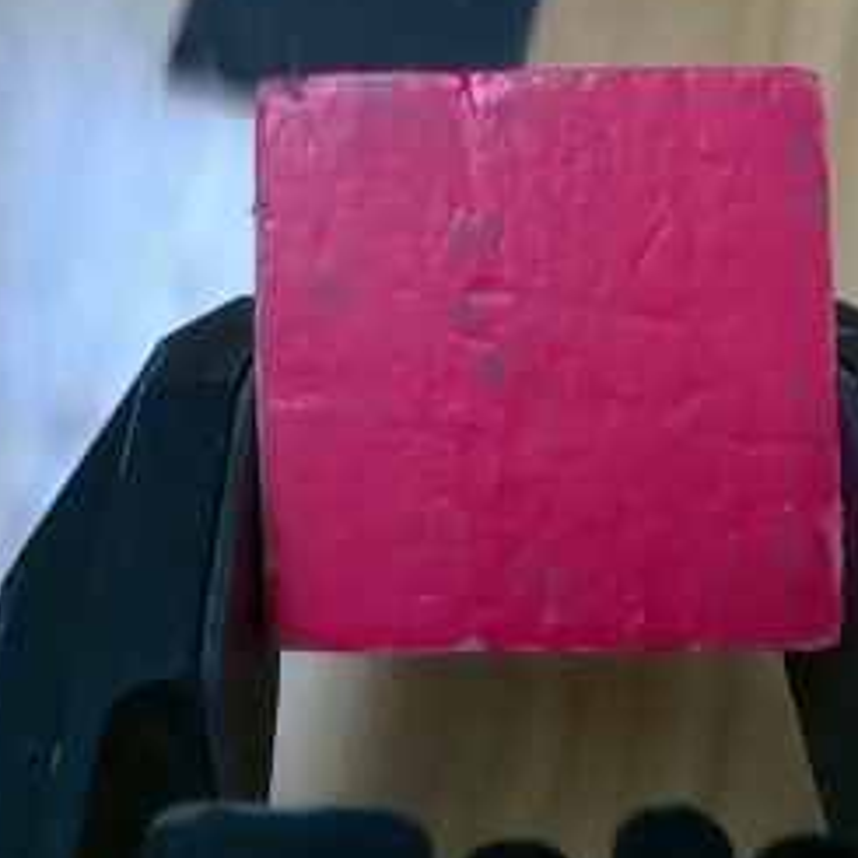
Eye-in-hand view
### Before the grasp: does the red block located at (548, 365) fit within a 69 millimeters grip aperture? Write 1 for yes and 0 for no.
1

